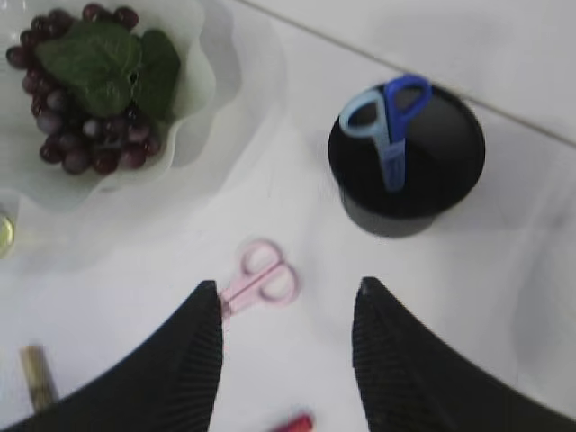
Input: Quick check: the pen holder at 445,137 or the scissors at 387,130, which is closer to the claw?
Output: the scissors
